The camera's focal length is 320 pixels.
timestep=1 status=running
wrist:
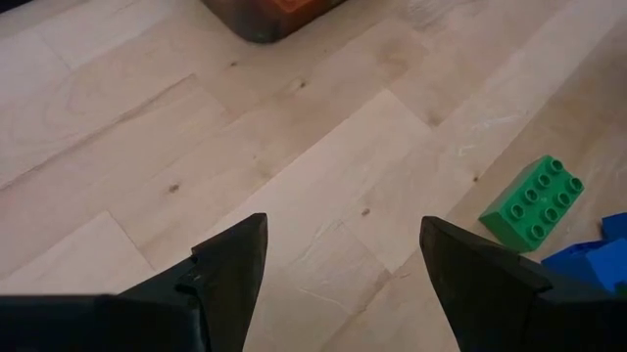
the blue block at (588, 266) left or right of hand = right
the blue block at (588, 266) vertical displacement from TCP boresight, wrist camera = down: 5.6 centimetres
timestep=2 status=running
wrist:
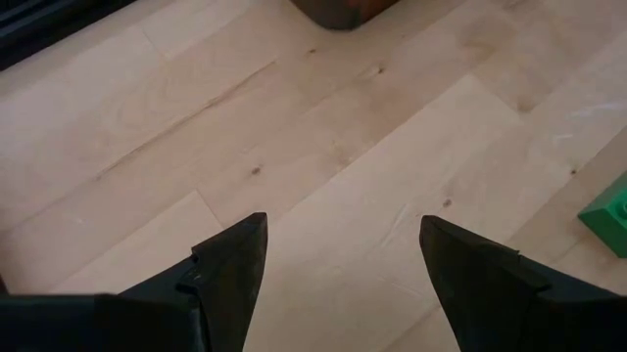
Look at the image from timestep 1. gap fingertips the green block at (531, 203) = 15.7 centimetres
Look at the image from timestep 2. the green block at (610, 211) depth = 17.3 centimetres
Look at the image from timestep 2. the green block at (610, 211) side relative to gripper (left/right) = right
